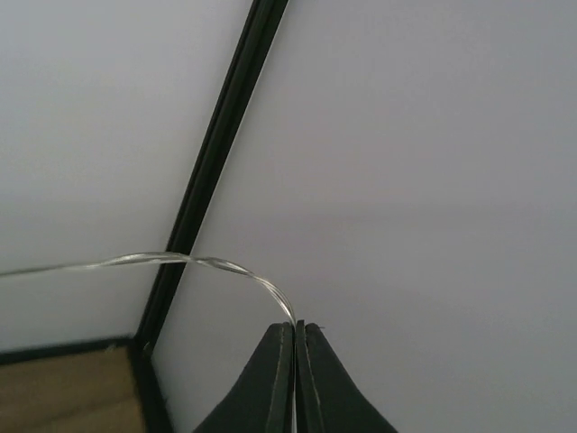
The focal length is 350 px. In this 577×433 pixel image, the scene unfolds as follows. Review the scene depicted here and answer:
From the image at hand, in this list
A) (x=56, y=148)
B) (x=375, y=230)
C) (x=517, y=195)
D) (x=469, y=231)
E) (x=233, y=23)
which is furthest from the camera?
(x=233, y=23)

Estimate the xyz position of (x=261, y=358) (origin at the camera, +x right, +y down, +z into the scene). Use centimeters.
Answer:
(-0.5, 2.9, 7.1)

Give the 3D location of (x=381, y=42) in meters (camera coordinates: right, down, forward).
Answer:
(0.083, -0.151, 0.305)

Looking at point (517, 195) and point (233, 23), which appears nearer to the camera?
point (517, 195)

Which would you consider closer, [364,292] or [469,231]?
[469,231]

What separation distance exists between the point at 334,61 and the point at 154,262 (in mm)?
409

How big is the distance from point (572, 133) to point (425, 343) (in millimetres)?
162

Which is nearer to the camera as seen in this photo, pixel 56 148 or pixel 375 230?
pixel 375 230

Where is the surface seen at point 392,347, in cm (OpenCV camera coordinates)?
(8.3, 10.3, 27.4)

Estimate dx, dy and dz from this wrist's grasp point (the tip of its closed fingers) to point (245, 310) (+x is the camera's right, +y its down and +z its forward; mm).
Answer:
(-52, 81, 335)

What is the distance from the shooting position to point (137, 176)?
471 mm

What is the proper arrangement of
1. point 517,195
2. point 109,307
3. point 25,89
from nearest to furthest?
point 517,195
point 25,89
point 109,307

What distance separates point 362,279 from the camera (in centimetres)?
30.1

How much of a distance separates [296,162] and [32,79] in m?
0.28

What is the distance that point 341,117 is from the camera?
1.097 feet

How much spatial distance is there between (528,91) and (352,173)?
0.469ft

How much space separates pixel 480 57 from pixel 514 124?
0.06 metres

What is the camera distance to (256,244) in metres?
0.42

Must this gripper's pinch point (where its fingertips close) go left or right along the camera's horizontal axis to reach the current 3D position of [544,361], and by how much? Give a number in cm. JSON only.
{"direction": "right", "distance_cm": 14.6}

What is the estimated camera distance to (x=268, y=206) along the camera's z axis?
41.2 cm

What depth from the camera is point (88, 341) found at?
0.58 metres

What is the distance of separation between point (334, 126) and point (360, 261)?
0.432ft

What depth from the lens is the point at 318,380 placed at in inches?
2.51

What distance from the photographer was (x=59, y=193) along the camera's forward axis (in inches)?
16.90

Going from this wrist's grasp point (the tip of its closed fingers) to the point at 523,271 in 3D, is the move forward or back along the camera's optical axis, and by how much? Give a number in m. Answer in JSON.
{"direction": "forward", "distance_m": 0.115}

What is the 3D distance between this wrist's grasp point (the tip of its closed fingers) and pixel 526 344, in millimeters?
184

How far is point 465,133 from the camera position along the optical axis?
0.24m
